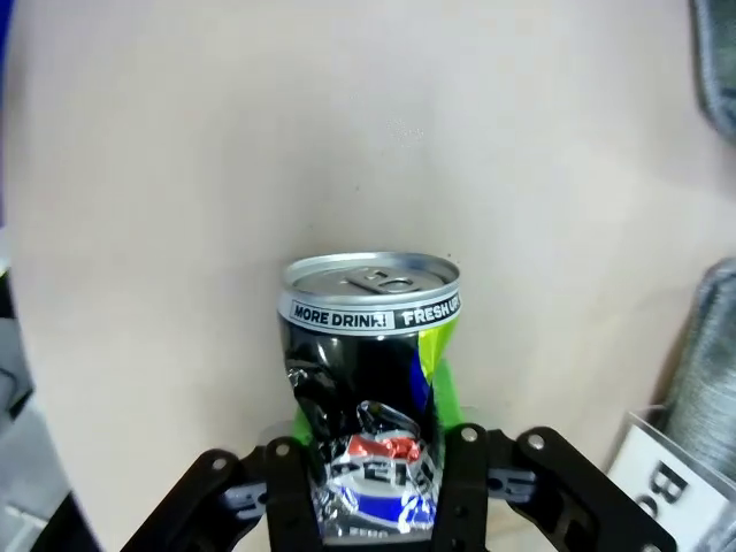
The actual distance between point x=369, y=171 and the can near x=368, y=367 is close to 7.8 cm.
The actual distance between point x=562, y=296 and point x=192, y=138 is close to 16.6 cm.
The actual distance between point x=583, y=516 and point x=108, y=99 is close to 21.6 cm.
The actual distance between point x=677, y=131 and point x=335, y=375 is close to 17.9 cm.
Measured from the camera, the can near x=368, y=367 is 10.5 cm away.
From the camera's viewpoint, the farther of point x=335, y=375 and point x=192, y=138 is point x=192, y=138.
